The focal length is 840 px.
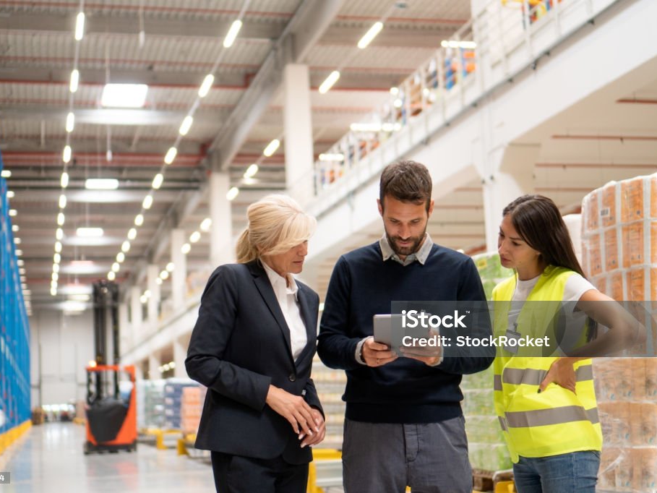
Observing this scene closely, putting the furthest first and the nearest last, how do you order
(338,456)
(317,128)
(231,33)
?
1. (317,128)
2. (231,33)
3. (338,456)

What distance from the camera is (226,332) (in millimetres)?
2742

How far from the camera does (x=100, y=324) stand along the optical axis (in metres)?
22.2

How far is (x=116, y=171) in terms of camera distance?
32126 mm

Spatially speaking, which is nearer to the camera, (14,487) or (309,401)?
(309,401)

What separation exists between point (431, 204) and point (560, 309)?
1.71 feet

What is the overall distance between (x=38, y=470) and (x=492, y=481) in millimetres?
11114

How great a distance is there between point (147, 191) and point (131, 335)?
2437cm

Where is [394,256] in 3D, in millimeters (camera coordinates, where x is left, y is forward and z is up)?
(-217, 2782, -32)

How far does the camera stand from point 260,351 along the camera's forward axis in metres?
2.75

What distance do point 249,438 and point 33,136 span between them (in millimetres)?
28261

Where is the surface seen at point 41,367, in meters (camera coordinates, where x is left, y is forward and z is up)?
(21.28, 62.19, -8.98)

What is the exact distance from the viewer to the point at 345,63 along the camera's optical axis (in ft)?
78.4

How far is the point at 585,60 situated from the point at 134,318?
45.0 metres

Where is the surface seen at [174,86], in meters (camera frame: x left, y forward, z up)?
(4.39, 23.93, 4.56)

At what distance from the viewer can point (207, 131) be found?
2948 cm

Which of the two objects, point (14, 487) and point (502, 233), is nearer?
point (502, 233)

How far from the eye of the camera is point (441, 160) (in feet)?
51.9

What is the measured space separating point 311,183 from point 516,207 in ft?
67.4

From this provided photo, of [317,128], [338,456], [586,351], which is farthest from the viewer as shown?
[317,128]

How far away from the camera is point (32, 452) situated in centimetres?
2065

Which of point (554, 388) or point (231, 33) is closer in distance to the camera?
point (554, 388)

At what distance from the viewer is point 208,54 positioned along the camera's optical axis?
23.1 m
